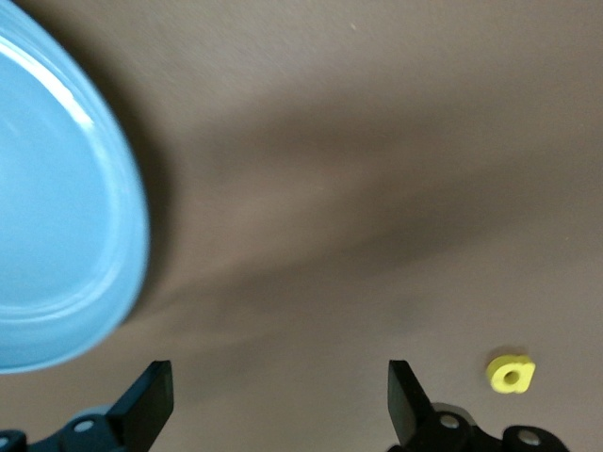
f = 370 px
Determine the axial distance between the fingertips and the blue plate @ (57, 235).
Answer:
Approx. 29 mm
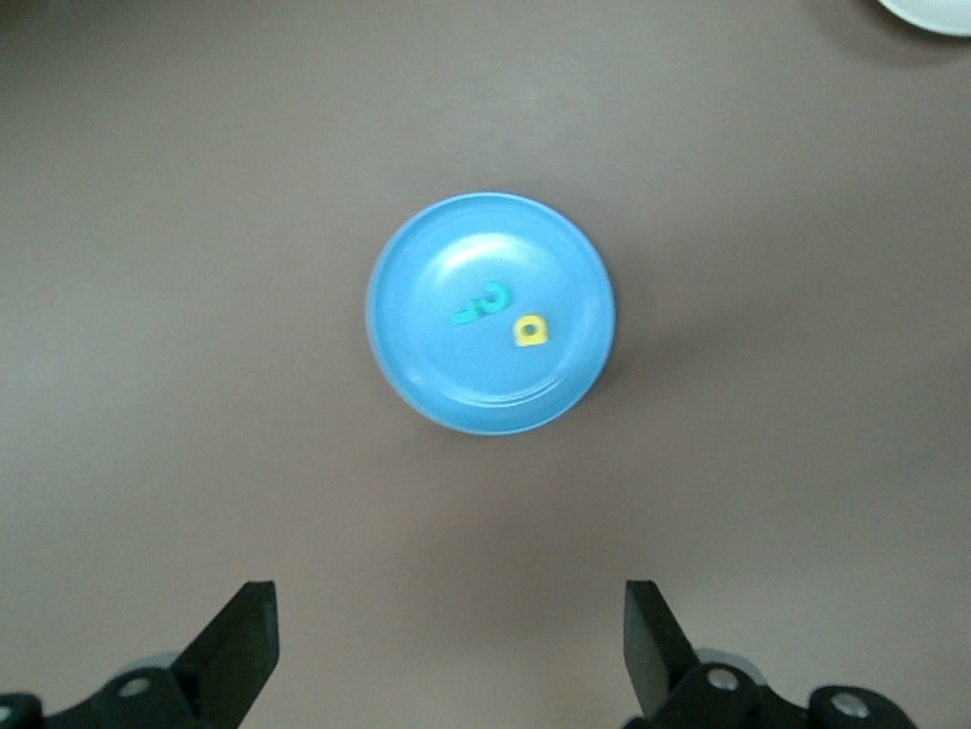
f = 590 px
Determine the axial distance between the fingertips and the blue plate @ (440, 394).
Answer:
Approx. 343 mm
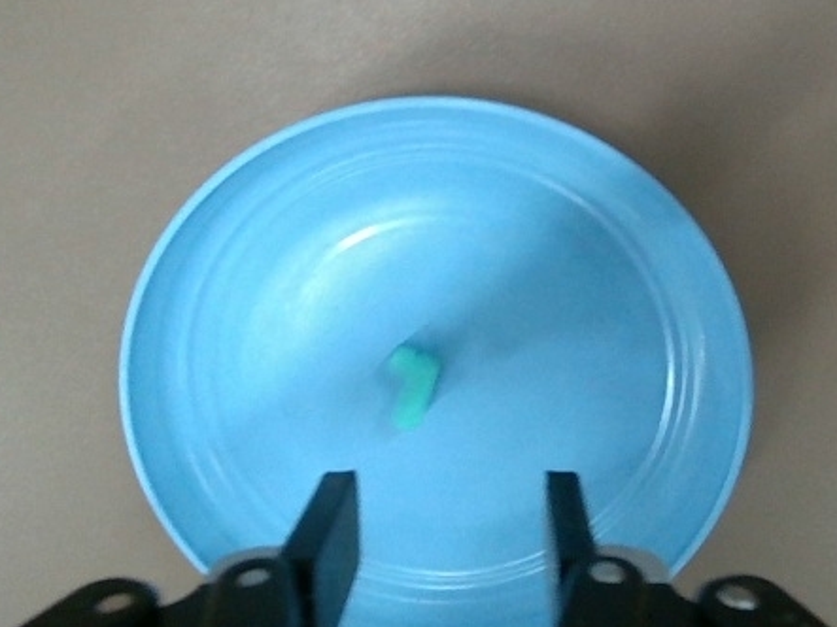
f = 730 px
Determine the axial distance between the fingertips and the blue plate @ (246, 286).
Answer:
Approx. 72 mm
